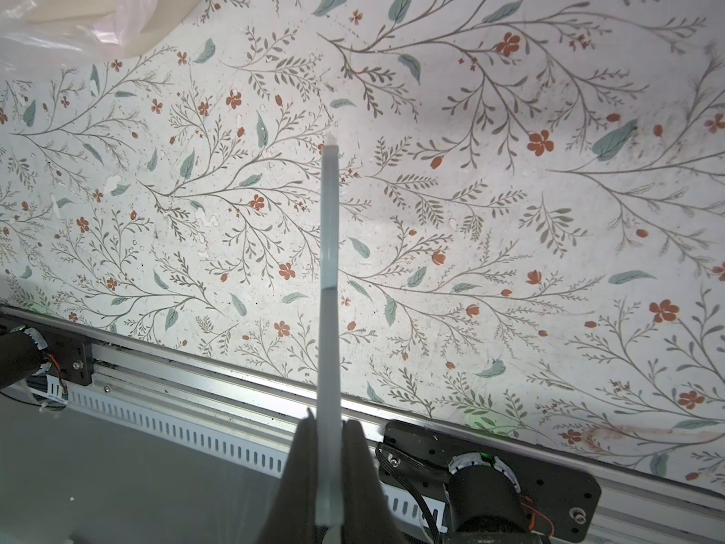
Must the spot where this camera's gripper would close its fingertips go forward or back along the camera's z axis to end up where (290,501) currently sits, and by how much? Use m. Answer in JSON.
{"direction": "back", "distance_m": 0.032}

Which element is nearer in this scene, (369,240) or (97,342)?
(369,240)

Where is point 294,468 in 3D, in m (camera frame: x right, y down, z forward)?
(-0.016, 0.043, 0.071)

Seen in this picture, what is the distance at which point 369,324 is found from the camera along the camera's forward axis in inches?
12.48

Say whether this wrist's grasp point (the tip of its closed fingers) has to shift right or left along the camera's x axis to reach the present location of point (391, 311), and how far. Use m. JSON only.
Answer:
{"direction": "right", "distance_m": 0.038}

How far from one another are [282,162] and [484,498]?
1.108ft

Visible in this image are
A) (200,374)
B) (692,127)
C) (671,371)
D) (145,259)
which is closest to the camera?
(692,127)

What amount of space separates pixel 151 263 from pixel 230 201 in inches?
5.27

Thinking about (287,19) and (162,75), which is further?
(162,75)

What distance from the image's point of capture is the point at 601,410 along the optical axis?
0.30 m

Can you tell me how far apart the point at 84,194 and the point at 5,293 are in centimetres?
22.8

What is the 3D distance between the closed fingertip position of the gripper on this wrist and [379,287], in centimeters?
21.6

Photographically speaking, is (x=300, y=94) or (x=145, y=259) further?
(x=145, y=259)

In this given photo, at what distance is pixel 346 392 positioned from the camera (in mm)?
339

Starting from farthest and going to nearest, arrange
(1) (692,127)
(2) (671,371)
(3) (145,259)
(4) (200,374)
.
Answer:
1. (4) (200,374)
2. (3) (145,259)
3. (2) (671,371)
4. (1) (692,127)

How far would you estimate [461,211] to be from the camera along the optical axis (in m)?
0.28

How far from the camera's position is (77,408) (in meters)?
0.42

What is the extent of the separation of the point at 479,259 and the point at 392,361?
0.13m

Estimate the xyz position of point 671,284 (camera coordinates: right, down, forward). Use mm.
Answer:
(243, 9, 269)

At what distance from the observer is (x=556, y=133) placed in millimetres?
256

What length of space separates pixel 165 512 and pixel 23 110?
0.55 meters

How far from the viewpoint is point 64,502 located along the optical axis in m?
0.48

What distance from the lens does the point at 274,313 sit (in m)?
0.33

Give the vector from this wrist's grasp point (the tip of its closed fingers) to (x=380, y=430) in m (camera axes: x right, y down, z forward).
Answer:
(0.029, 0.115, 0.248)

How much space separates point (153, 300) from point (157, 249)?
0.206ft

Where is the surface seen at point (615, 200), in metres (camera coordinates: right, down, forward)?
(0.197, -0.053, 0.261)

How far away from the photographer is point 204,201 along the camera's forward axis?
0.32m
